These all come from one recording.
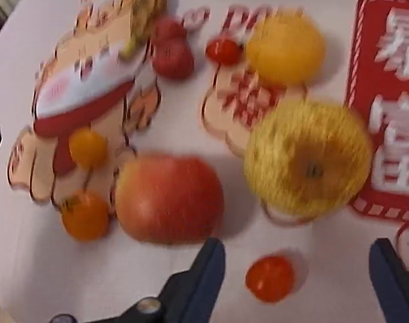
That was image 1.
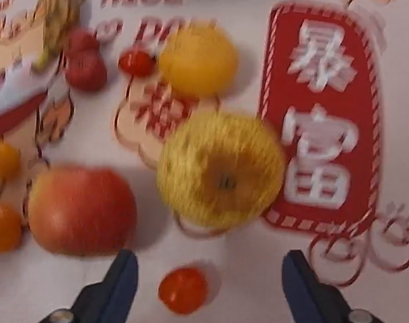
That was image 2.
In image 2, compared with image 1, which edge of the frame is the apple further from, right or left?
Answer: right
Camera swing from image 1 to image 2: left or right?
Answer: right
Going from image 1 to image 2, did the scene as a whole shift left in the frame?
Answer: yes
